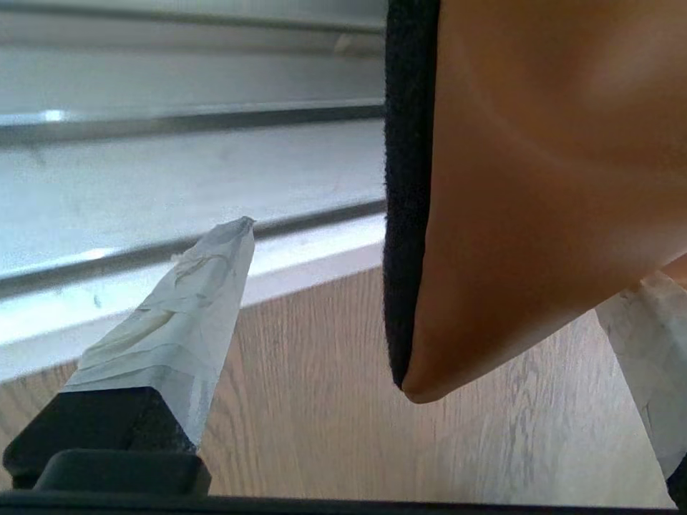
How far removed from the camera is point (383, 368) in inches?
14.12

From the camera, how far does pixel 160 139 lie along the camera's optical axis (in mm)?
168

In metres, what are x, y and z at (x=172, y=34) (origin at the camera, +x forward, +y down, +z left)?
(0.162, -0.075, 0.057)

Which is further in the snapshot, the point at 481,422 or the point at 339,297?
the point at 481,422

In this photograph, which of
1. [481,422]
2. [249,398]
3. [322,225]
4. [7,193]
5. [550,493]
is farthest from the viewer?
[550,493]

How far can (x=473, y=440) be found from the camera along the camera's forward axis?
18.09 inches

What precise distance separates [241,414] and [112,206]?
172 mm

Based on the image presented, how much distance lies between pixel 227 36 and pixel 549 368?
1.627 feet

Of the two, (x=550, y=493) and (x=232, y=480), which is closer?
(x=232, y=480)

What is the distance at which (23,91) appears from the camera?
0.144 metres

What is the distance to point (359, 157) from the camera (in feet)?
0.716

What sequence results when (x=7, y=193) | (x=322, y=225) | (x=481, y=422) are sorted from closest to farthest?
1. (x=7, y=193)
2. (x=322, y=225)
3. (x=481, y=422)

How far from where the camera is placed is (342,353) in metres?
0.329

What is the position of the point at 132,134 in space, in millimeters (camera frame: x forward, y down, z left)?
(163, -41, 71)

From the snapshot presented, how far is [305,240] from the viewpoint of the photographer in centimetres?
21.3

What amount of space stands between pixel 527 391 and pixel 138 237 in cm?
46.2

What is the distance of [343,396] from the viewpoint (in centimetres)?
34.0

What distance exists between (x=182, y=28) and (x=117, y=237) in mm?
75

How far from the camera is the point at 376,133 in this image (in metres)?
0.221

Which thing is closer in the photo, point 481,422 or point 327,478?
point 327,478

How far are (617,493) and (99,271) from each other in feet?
3.104

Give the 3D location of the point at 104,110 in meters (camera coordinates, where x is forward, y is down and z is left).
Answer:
(0.157, -0.047, 0.076)

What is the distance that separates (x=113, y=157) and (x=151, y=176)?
1.3 centimetres
